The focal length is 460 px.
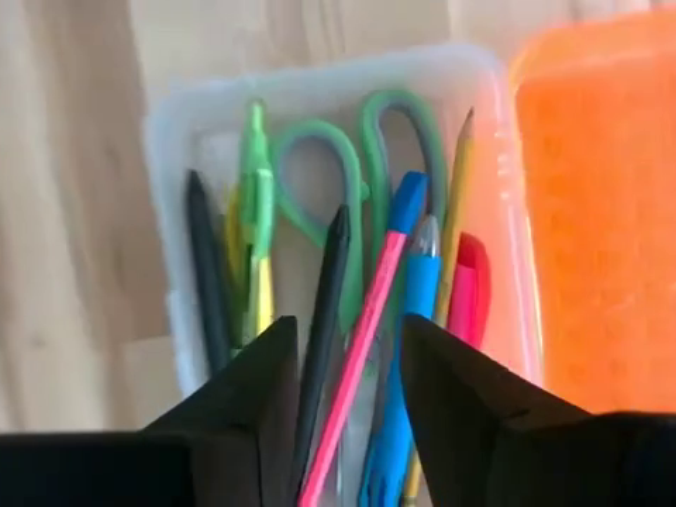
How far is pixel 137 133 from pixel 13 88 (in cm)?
5.5

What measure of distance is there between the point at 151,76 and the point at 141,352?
4.74 inches

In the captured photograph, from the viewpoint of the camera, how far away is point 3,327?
0.19 meters

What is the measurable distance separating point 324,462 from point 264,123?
14.1 centimetres

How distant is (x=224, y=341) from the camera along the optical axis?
177mm

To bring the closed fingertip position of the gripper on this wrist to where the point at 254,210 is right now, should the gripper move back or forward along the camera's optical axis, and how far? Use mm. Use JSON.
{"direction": "forward", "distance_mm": 66}

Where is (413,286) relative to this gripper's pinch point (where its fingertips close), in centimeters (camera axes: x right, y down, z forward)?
(2.8, -0.5, 7.8)

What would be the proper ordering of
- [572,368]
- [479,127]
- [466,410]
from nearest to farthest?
[466,410]
[479,127]
[572,368]

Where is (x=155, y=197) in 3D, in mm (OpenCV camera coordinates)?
(-79, -24, 190)

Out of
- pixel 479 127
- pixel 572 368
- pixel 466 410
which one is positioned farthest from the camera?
pixel 572 368

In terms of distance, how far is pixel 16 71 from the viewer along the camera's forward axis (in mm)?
181

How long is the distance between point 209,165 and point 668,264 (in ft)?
0.66

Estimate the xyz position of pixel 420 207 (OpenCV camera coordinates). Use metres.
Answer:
(0.033, -0.018, 0.186)

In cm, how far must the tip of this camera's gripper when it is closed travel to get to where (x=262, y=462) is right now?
5.3

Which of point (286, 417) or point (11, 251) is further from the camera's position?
point (11, 251)

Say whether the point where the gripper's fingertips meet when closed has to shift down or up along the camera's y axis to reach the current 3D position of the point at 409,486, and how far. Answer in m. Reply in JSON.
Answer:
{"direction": "down", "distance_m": 0.081}

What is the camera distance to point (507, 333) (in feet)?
0.63

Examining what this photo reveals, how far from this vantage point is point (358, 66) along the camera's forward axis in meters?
0.17

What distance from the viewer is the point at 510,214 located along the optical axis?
18.1 centimetres

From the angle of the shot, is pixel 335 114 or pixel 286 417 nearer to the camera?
pixel 286 417

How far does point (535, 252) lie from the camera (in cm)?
20.7

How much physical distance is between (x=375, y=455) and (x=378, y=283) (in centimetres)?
7.5

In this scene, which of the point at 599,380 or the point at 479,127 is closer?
the point at 479,127

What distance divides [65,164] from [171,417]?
0.557ft

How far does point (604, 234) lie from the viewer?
0.21 meters

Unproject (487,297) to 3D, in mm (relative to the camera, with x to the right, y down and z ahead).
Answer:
(62, 19, 197)

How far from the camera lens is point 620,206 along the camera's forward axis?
20.5cm
